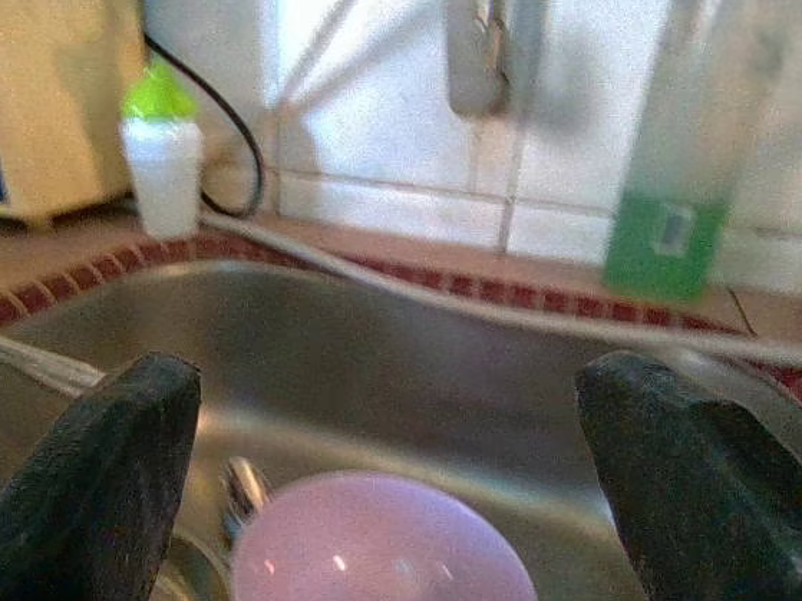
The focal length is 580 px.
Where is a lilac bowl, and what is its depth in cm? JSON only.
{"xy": [380, 578], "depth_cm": 30.8}
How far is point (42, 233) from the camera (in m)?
0.413
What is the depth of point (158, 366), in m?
0.090
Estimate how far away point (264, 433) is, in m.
0.430
